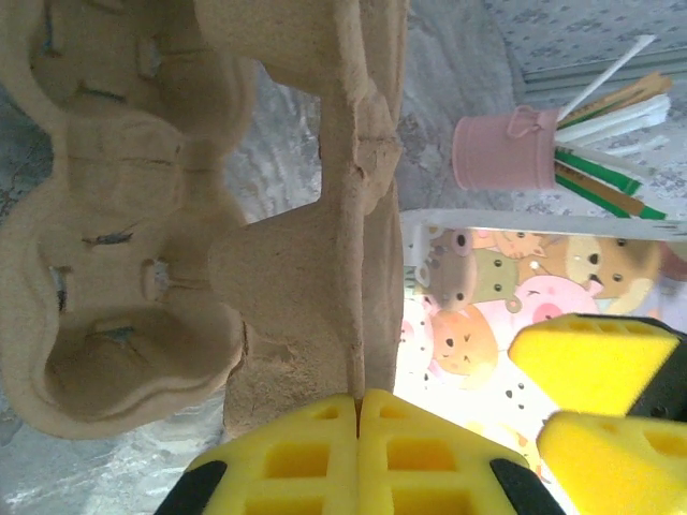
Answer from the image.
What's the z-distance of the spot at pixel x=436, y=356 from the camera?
about 34.6 cm
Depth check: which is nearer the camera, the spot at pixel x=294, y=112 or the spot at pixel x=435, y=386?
the spot at pixel x=294, y=112
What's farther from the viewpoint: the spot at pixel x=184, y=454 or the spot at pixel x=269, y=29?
the spot at pixel x=184, y=454
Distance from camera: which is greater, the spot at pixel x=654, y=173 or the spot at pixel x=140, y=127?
the spot at pixel x=654, y=173
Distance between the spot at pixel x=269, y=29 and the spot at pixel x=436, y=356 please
about 30.2 cm
